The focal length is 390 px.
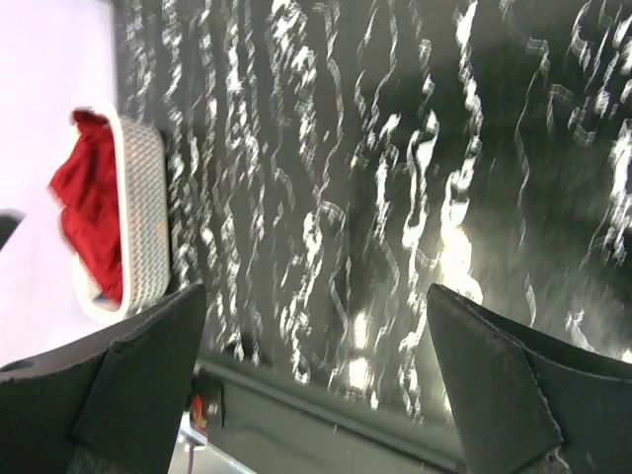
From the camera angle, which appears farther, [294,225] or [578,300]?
[294,225]

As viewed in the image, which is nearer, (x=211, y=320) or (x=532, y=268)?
(x=532, y=268)

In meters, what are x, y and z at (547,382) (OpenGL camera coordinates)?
(0.042, -0.026, -0.071)

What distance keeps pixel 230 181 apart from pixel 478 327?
0.489 m

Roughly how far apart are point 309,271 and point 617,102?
12.53 inches

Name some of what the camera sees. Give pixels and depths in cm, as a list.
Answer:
- basket (143,218): 62.1 cm

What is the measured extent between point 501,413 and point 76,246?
0.768m

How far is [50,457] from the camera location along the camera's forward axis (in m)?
0.066

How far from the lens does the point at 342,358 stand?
432 millimetres

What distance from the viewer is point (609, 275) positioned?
26.7 cm

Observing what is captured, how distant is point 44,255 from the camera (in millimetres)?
748

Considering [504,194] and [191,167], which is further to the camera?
[191,167]

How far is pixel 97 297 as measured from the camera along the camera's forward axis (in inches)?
28.94

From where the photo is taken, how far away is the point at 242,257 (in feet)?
1.775

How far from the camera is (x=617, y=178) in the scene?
261mm

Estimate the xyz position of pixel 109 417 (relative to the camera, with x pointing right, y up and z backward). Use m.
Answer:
(-0.044, -0.037, -0.080)

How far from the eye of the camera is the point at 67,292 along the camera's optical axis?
0.781 metres

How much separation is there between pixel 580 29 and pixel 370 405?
376mm
